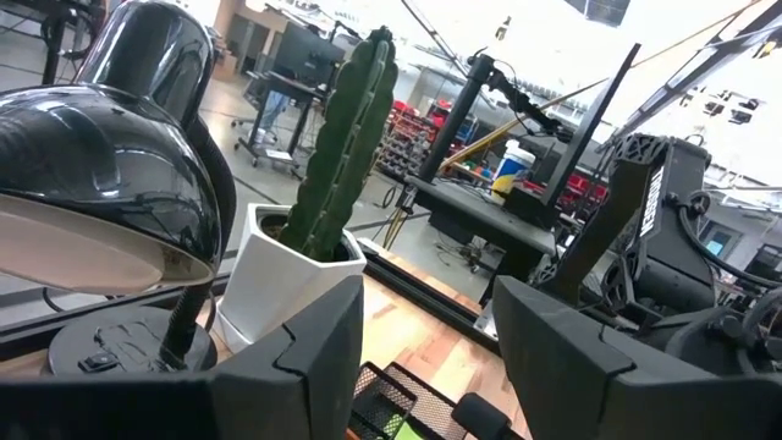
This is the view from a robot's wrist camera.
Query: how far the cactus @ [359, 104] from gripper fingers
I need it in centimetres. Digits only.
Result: 30.2
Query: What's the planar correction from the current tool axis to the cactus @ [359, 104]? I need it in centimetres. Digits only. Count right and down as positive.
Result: -4.4, -3.4
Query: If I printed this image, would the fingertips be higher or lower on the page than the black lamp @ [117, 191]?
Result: Lower
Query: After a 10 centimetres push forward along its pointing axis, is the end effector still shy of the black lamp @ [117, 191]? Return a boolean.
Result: False
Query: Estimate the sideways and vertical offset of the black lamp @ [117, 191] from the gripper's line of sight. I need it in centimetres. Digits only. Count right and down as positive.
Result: -12.7, -1.2
